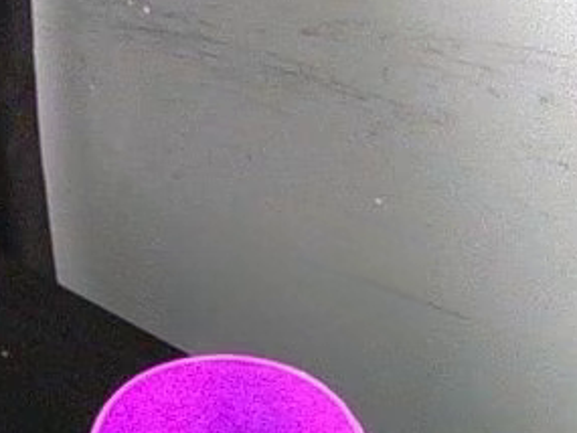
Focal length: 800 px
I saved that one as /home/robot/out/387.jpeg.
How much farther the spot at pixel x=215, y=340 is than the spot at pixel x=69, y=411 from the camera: 19.3 inches.
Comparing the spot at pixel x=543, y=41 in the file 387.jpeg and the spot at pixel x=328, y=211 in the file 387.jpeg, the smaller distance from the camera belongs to the spot at pixel x=543, y=41 in the file 387.jpeg.
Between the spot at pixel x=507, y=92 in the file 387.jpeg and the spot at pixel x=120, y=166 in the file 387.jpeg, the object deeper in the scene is the spot at pixel x=120, y=166 in the file 387.jpeg.
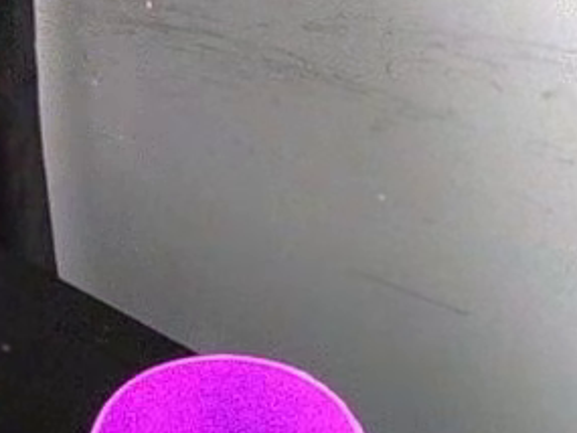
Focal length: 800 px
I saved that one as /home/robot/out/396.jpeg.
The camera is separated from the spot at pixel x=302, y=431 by 6.3 inches.
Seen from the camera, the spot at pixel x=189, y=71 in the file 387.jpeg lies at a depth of 35.4 inches.
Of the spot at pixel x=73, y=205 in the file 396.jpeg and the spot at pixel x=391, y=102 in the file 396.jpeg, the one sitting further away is the spot at pixel x=73, y=205 in the file 396.jpeg.
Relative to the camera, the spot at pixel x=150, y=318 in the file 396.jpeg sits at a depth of 42.0 inches.
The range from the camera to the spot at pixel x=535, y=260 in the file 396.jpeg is 29.6 inches.
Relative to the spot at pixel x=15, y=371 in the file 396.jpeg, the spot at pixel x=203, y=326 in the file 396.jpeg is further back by 18.6 inches.
